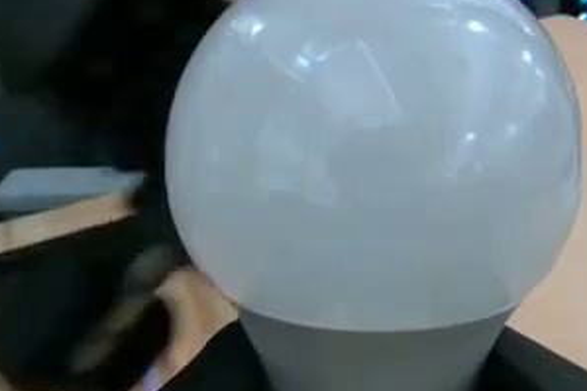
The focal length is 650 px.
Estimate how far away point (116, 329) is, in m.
0.198
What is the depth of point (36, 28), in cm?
14.9
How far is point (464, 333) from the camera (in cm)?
8.8
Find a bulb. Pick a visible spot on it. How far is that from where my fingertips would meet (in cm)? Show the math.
Where the fingertips would meet: at (389, 354), depth ≈ 10.9 cm
Bulb: at (373, 140), depth ≈ 7.9 cm
Ahead = object depth − fingertip depth = 7.9 − 10.9 = -3.0 cm
Right of the fingertips ≈ -0.5 cm
Down from the fingertips ≈ -3.1 cm
Total distance = √(ahead² + right² + down²) = √((-3.0)² + (-0.5)² + (-3.1)²) = 4.3 cm
